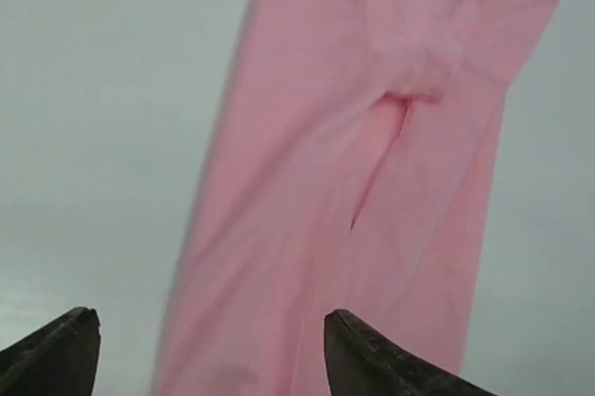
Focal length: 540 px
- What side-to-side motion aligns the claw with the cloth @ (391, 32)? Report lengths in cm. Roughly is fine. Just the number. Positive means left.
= -12
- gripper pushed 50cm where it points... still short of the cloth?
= No
